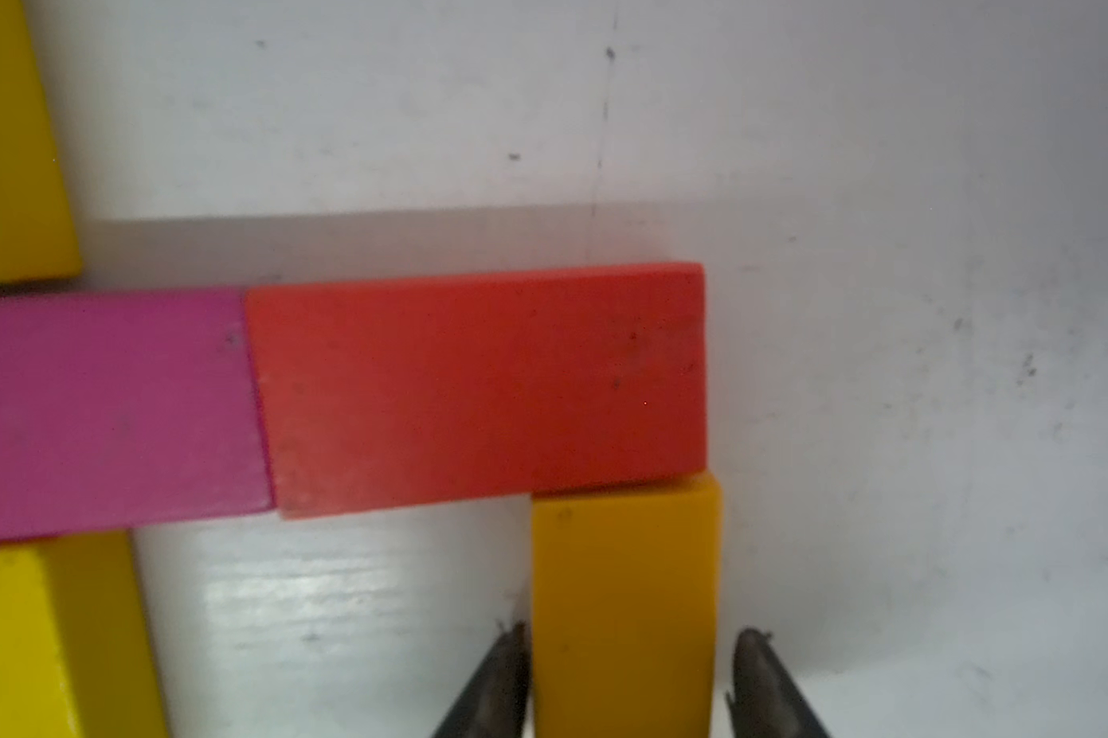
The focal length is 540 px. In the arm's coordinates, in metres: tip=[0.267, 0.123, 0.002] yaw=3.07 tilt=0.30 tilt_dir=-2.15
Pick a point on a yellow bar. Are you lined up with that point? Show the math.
Yellow bar: pixel (5, 707)
Spot straight below the gripper: (640, 666)
Error right in the picture ≈ -0.084 m
Error up in the picture ≈ 0.015 m, after correcting for the viewing angle (in raw pixels, the point is below the landing spot)
Picture right, in the arm's axes = (cos(yaw), sin(yaw)) = (cos(3.07), sin(3.07)) = (-0.997, 0.072)
Picture up, in the arm's axes = (-sin(yaw), cos(yaw)) = (-0.072, -0.997)
Move = error right × picture right + error up × picture up = -0.084 × (-0.997, 0.072) + 0.015 × (-0.072, -0.997) = (0.083, -0.021) m
Target = tip + move = (0.267, 0.123) + (0.083, -0.021) = (0.350, 0.102) m
Distance to move = √(0.083² + (-0.021)²) = 0.086 m
Lined up (within 0.02 m)? 0.086 ≥ 0.02, so no
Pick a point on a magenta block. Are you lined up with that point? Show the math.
Magenta block: pixel (43, 415)
Spot straight below the gripper: (640, 666)
Error right in the picture ≈ -0.072 m
Error up in the picture ≈ 0.051 m
Picture right, in the arm's axes = (cos(yaw), sin(yaw)) = (cos(3.07), sin(3.07)) = (-0.997, 0.072)
Picture up, in the arm's axes = (-sin(yaw), cos(yaw)) = (-0.072, -0.997)
Move = error right × picture right + error up × picture up = -0.072 × (-0.997, 0.072) + 0.051 × (-0.072, -0.997) = (0.068, -0.056) m
Target = tip + move = (0.267, 0.123) + (0.068, -0.056) = (0.335, 0.067) m
Distance to move = √(0.068² + (-0.056)²) = 0.088 m
Lined up (within 0.02 m)? 0.088 ≥ 0.02, so no
